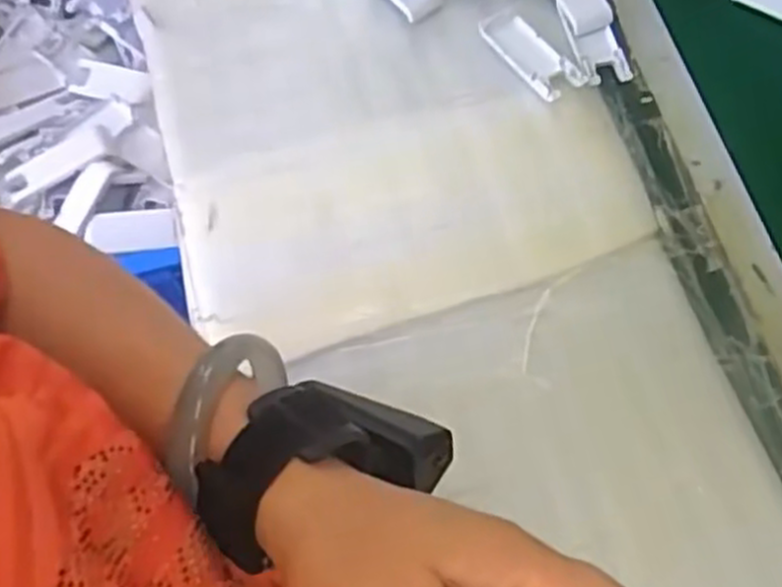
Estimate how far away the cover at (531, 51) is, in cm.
66.1
